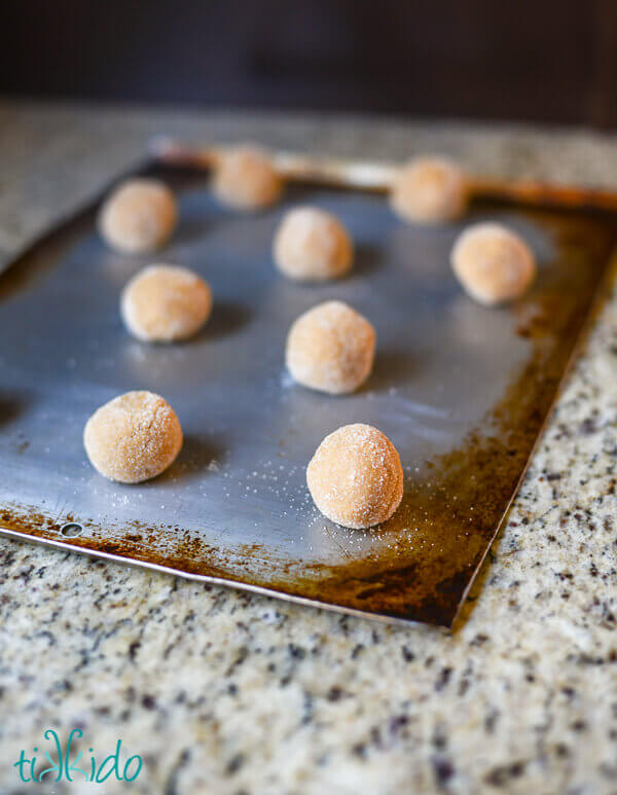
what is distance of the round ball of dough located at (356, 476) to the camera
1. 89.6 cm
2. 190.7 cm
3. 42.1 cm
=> 3
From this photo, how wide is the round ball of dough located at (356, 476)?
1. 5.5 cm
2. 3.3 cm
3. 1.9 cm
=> 2
